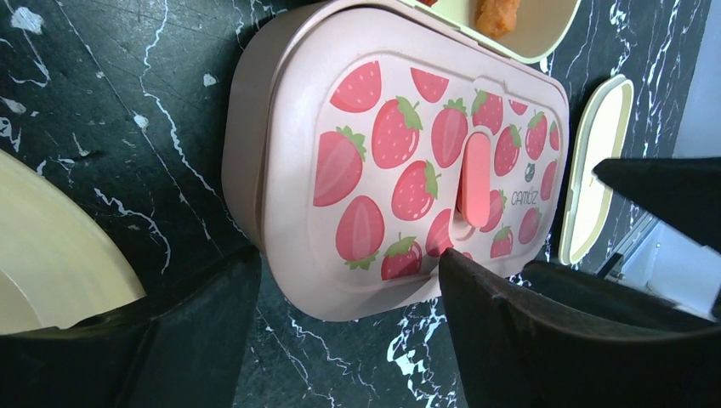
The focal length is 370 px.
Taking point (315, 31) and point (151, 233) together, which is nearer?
point (315, 31)

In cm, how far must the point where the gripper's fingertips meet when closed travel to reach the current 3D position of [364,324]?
9.5

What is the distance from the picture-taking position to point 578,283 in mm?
148

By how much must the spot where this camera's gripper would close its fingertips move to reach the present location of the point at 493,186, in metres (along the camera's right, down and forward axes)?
(0.066, -0.027, 0.017)

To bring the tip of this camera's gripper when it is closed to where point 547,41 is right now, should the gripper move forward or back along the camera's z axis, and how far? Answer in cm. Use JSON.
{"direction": "forward", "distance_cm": 3.0}

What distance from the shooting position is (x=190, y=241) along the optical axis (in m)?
0.144

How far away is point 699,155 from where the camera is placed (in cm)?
54.1

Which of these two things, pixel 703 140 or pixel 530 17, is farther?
pixel 703 140

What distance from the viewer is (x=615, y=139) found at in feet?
1.196

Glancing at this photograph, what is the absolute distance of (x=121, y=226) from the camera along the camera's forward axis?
0.128 meters

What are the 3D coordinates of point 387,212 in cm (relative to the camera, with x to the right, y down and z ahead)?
(1.2, 0.2, 12.8)

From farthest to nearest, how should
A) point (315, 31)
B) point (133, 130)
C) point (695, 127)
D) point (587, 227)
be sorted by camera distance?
point (695, 127), point (587, 227), point (133, 130), point (315, 31)

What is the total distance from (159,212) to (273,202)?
0.193 feet

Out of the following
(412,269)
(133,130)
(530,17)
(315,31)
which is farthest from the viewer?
(530,17)

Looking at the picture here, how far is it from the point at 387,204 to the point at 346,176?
0.021 metres

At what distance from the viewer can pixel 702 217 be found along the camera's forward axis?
17.9cm

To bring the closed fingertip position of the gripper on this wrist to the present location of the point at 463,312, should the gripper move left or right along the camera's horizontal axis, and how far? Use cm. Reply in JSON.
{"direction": "right", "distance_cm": 3.7}

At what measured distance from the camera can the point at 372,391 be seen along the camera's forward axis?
25.8 cm

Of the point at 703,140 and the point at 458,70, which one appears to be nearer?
the point at 458,70

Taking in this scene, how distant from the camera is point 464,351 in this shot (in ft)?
0.384

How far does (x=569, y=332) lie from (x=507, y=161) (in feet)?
0.394

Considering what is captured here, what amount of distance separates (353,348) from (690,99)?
59.5 cm

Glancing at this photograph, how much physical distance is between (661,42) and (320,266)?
44.9 centimetres

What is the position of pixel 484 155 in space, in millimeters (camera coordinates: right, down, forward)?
(55, -22, 155)

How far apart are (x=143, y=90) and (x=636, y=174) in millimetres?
226

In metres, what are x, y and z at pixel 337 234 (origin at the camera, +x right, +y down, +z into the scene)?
(-0.005, 0.008, 0.116)

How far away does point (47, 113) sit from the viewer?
0.106 metres
